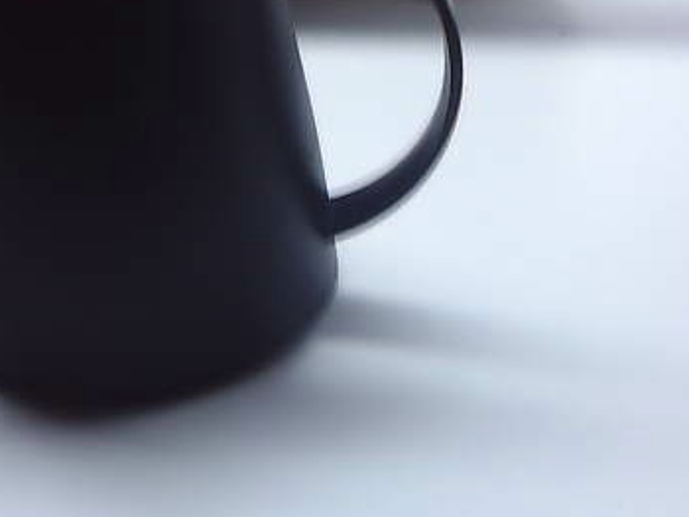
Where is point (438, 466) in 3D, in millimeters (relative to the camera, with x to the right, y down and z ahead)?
(28, 62, 270)

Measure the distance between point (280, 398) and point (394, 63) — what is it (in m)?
0.272

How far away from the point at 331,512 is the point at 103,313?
0.090 meters

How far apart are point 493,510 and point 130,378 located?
0.118 meters

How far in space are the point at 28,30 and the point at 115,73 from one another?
23 millimetres

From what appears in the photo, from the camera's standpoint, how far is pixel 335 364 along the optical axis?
0.306 m

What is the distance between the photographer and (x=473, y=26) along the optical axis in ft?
1.816

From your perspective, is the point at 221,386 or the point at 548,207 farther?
the point at 548,207

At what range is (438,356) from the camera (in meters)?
0.311

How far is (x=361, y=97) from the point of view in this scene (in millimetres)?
477

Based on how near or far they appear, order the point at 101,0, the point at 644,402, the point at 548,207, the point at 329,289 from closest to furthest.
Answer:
the point at 101,0 → the point at 644,402 → the point at 329,289 → the point at 548,207

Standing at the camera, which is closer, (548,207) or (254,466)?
(254,466)

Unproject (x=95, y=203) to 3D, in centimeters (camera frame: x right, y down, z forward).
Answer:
(-7.0, -1.6, 24.8)

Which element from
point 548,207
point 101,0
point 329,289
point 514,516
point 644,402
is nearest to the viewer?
point 101,0

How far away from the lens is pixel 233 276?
0.277 meters

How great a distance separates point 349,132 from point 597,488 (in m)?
0.232

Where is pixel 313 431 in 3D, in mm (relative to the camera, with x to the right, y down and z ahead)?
(-10, 55, 281)

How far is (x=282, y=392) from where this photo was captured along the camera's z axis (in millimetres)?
295

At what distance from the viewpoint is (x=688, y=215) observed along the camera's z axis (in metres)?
0.382

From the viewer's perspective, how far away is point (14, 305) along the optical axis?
27.2 cm

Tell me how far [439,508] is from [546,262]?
5.11 inches

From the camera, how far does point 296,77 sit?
0.276 meters

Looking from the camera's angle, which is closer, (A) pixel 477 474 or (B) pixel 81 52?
(B) pixel 81 52
